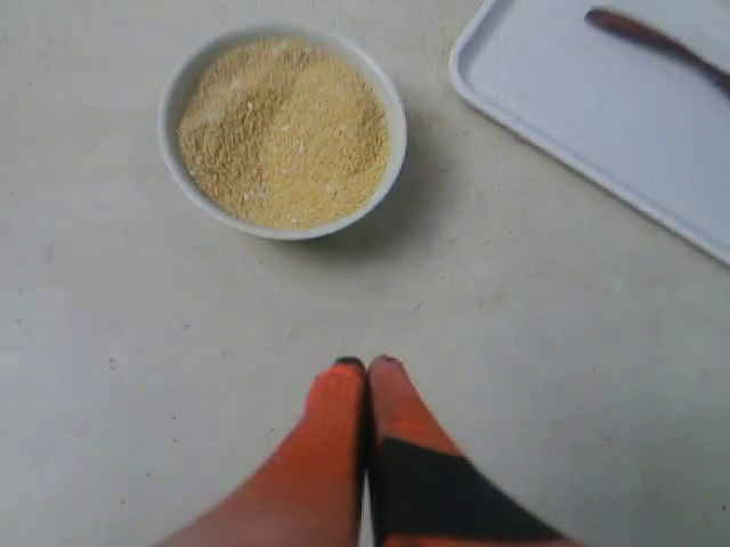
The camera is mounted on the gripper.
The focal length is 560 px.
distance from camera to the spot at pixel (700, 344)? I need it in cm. 35
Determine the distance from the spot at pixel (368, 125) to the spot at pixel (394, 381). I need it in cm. 22
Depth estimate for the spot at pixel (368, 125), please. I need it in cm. 30
